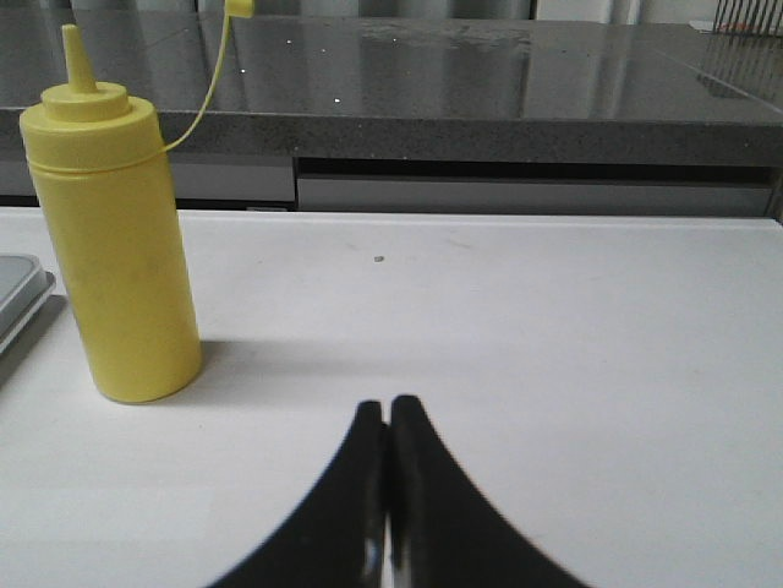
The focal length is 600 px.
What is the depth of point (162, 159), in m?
0.303
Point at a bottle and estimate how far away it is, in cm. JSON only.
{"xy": [93, 141], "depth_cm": 27.1}
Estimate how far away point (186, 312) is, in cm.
34.6
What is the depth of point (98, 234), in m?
0.290
